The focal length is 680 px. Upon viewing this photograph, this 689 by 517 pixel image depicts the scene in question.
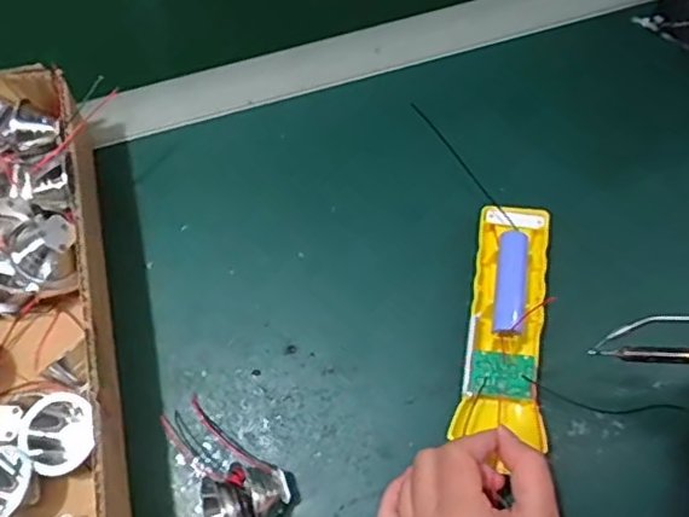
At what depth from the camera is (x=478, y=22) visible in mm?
510

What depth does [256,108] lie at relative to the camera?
501 millimetres

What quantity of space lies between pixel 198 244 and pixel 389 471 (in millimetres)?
195

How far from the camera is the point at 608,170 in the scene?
1.537 ft

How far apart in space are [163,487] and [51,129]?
235 millimetres

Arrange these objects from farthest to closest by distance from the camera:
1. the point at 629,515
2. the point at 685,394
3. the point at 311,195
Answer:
the point at 311,195, the point at 685,394, the point at 629,515

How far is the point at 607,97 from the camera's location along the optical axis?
1.573ft

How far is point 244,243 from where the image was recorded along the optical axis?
18.09 inches

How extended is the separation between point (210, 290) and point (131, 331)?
5.7 centimetres

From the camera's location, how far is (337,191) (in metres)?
0.467

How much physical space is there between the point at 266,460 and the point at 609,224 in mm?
284

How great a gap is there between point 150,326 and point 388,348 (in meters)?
0.156

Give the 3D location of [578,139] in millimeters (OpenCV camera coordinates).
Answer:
(164, -83, 473)

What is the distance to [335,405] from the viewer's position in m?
0.414

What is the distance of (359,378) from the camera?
41.9 cm

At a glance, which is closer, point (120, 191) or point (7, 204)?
point (7, 204)

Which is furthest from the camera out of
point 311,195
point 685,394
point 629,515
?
point 311,195

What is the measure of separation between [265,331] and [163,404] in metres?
0.077

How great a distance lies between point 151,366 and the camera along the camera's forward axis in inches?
16.96

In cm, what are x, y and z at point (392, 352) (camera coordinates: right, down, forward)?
(3.0, 5.9, 42.6)

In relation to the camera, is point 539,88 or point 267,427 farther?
point 539,88

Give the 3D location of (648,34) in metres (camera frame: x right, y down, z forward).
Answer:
(0.216, -0.159, 0.479)
